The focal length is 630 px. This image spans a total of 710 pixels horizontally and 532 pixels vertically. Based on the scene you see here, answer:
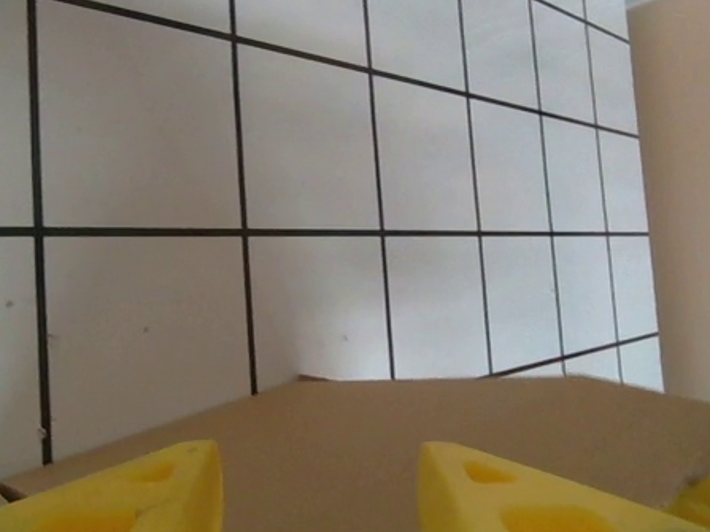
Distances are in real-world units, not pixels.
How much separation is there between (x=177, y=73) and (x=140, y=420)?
159 millimetres

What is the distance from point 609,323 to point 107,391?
1.519 ft

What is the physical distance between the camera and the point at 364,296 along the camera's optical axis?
367mm

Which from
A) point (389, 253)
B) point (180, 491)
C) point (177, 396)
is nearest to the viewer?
point (180, 491)

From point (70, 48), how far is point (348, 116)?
16.2cm

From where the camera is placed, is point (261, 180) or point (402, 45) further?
point (402, 45)

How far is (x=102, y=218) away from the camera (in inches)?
10.24

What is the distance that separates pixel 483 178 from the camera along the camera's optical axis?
460 mm

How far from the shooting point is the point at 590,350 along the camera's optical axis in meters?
0.552

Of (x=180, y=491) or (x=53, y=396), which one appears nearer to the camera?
(x=180, y=491)

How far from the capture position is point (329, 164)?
0.354m

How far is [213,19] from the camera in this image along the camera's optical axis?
305mm

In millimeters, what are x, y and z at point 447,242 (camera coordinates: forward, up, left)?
(425, 16, -61)

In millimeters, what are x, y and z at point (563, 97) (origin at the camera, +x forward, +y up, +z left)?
(552, 146, -180)

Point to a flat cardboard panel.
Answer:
[312,413]

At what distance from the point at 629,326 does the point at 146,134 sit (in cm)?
49.7

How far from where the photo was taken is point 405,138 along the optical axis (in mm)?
402

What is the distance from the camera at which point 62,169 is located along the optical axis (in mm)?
249
